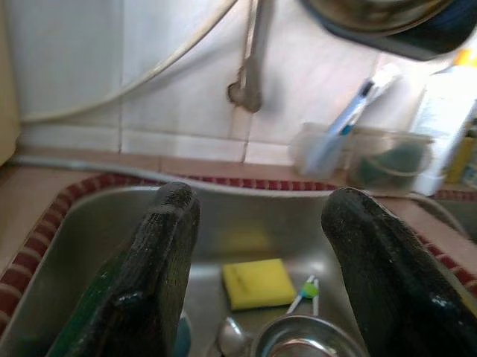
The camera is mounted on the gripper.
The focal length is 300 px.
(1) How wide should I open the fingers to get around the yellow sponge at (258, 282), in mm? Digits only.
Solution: 98
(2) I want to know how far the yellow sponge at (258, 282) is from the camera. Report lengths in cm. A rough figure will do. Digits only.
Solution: 43
